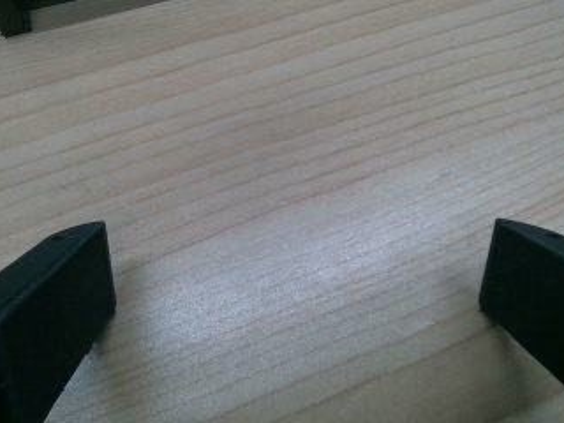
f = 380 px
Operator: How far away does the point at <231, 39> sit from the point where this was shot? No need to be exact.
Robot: The point at <231, 39> appears at a camera distance of 139 millimetres.
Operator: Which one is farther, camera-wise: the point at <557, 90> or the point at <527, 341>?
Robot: Between the point at <527, 341> and the point at <557, 90>, the one that lies farther from the camera is the point at <557, 90>.
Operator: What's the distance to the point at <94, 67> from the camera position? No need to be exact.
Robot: From the viewpoint of this photo, the point at <94, 67> is 131 millimetres away.
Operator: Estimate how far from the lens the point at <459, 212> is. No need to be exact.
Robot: The range from the camera to the point at <459, 212> is 114 millimetres.
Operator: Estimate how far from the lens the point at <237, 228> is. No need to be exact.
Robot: The point at <237, 228> lies at roughly 108 millimetres from the camera.
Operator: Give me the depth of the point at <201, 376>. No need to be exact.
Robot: In this image, the depth of the point at <201, 376> is roughly 91 millimetres.
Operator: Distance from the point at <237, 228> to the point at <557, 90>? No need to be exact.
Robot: The distance of the point at <557, 90> from the point at <237, 228> is about 119 millimetres.
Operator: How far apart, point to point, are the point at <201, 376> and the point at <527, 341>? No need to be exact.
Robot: Measured in 3D, the distance from the point at <201, 376> to the point at <527, 341> is 70 millimetres.
